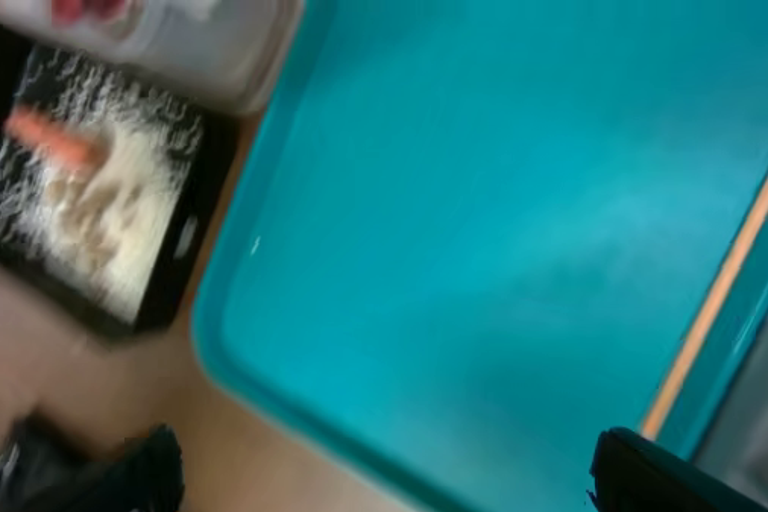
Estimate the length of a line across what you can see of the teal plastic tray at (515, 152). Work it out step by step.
True span ≈ 28.1 cm
Opposite edges: (279, 85), (706, 290)
Span in the image = √((706 - 279)² + (290 - 85)²) = 474 px
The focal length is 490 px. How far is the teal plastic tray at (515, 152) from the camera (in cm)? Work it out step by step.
Distance from the camera = focal length × true span / span in the image = 490 × 28.1 / 474 = 29.0 cm
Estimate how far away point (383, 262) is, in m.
0.310
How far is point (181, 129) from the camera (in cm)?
36.6
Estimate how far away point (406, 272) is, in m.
0.304
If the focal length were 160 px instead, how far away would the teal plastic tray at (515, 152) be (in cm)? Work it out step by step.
Distance from the camera = focal length × true span / span in the image = 160 × 28.1 / 474 = 9.5 cm
